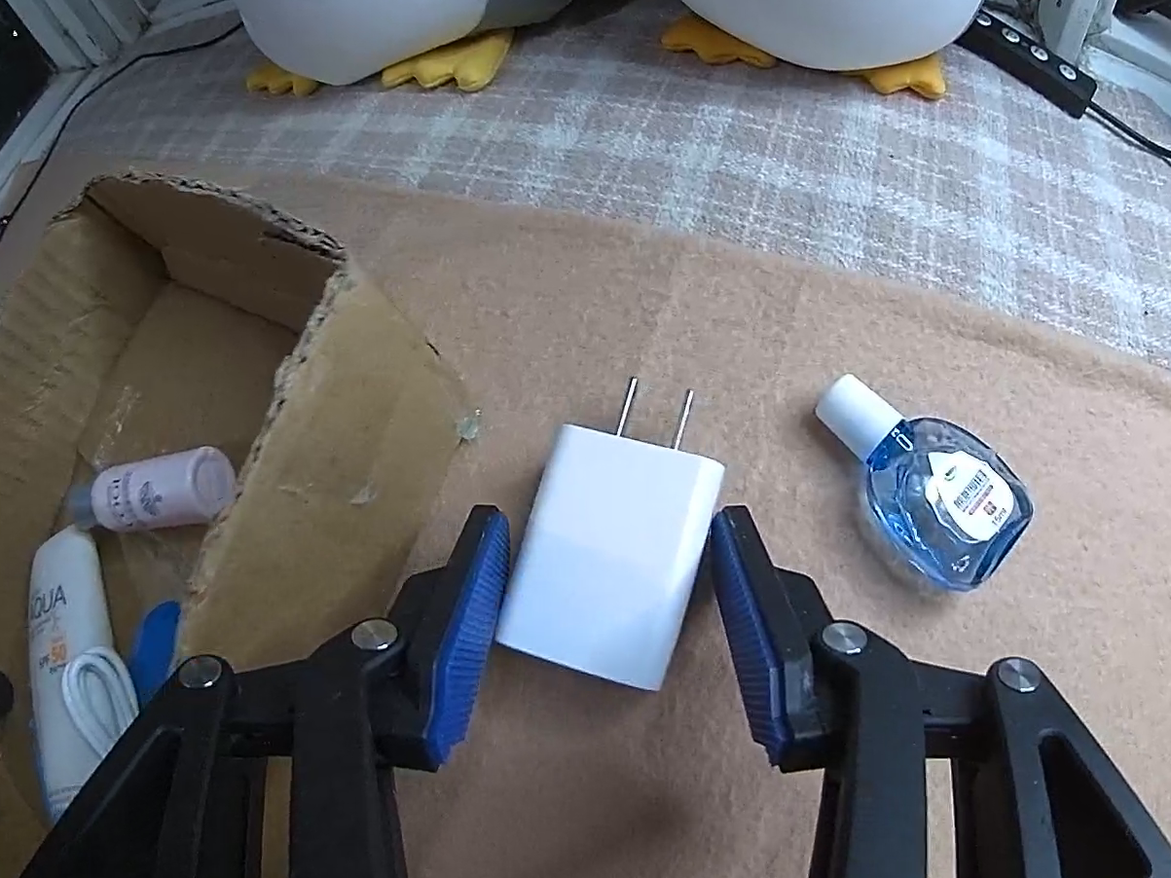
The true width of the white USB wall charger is 0.03 metres.
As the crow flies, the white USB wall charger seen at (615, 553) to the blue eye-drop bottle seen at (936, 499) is 0.07 metres.
